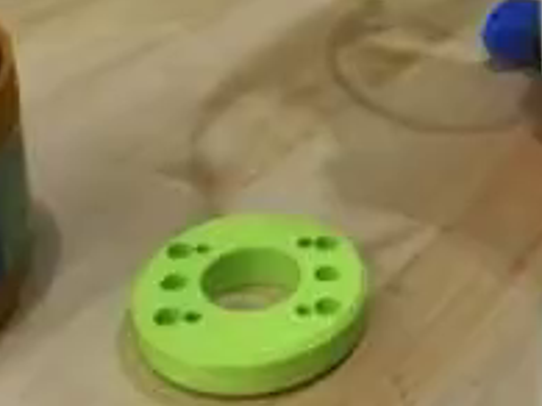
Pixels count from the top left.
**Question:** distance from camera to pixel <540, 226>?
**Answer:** 0.444 m

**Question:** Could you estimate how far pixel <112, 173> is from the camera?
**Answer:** 0.502 m

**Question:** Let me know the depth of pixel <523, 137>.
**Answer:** 0.501 m

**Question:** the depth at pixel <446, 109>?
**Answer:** 0.528 m

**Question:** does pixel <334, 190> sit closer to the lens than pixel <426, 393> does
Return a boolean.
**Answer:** False

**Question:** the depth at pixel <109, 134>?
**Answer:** 0.529 m

